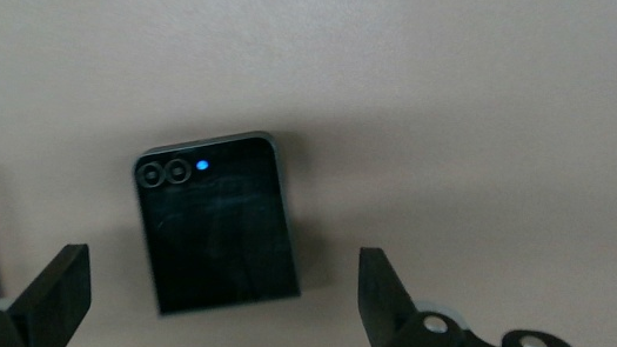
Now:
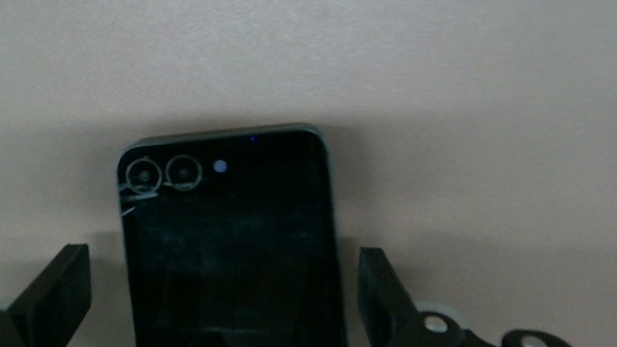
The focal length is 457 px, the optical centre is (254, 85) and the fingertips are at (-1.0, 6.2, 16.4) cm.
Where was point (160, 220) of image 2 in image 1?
[165, 202]
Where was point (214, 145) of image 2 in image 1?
[197, 151]
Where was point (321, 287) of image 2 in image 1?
[277, 242]
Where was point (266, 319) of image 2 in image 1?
[241, 265]
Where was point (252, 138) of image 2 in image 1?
[222, 145]
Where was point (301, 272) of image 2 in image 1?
[262, 232]
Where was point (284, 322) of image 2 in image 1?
[256, 267]
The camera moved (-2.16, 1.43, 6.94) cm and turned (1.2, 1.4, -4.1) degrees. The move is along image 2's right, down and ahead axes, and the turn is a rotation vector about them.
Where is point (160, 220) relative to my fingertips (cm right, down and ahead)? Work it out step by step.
Match in image 1: (165, 202)
Lens distortion: small
Corrected for the turn = (165, 202) rotated by (-1.2, -1.4, 4.1) degrees = (144, 206)
Shift in x = 144 − 160 = -16 px
Pixels from centre = 144 − 254 = -110 px
Depth = (focal length × move right − pixels from centre × move ahead) ÷ shift = (457 × (-2.16) − (-110) × 6.94) ÷ (-16) = (-987.12 − (-763.4)) ÷ (-16) = -223.72 ÷ (-16) = 14.0 cm
Right of the camera = (x − centre x) × depth ÷ focal length = (160 − 254) × 14.0 ÷ 457 = -2.9 cm
Down from the camera = (y − centre y) × depth ÷ focal length = (220 − 85) × 14.0 ÷ 457 = 4.1 cm
Offset = (right, down, depth) − fingertips = (-2.9, 4.1, 14.0) − (-1.0, 6.2, 16.4) = (-1.9, -2.1, -2.4) cm
Would closing now pinch that exact spot? no
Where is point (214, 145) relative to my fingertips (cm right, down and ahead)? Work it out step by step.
Match in image 1: (197, 151)
Lens distortion: small
Corrected for the turn = (197, 151) rotated by (-1.2, -1.4, 4.1) degrees = (180, 156)
Shift in x = 180 − 214 = -34 px
Pixels from centre = 180 − 254 = -74 px
Depth = (focal length × move right − pixels from centre × move ahead) ÷ shift = (457 × (-2.16) − (-74) × 6.94) ÷ (-34) = (-987.12 − (-513.56)) ÷ (-34) = -473.56 ÷ (-34) = 13.9 cm
Right of the camera = (x − centre x) × depth ÷ focal length = (214 − 254) × 13.9 ÷ 457 = -1.2 cm
Down from the camera = (y − centre y) × depth ÷ focal length = (145 − 85) × 13.9 ÷ 457 = 1.8 cm
Offset = (right, down, depth) − fingertips = (-1.2, 1.8, 13.9) − (-1.0, 6.2, 16.4) = (-0.2, -4.4, -2.5) cm
Would closing now pinch that exact spot? no
